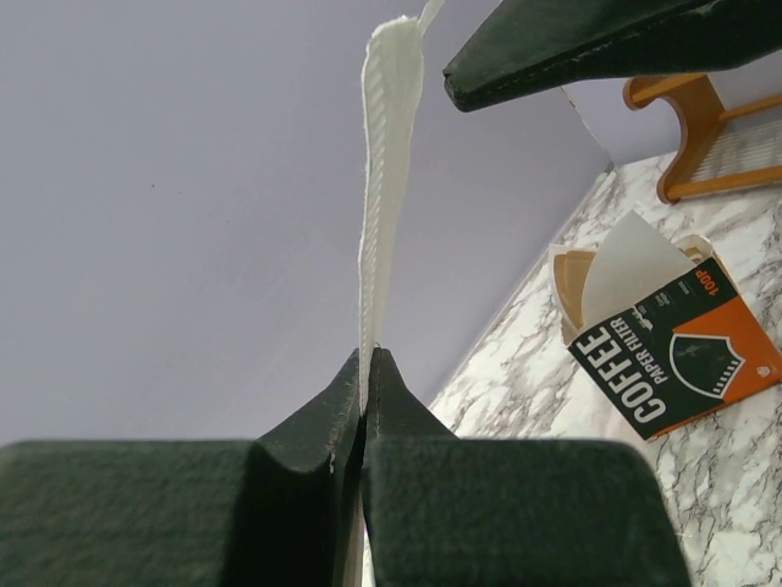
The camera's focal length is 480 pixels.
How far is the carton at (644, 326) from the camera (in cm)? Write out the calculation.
True span: about 13.2 cm
Endpoints: (583, 367), (727, 273)
Apparent span = sqrt((727 - 583)^2 + (367 - 273)^2) = 172 px
Depth = focal length * true span / apparent span = 480 * 13.2 / 172 = 36.8 cm
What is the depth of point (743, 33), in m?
0.105
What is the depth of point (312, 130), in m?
0.671
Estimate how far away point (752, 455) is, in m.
0.376
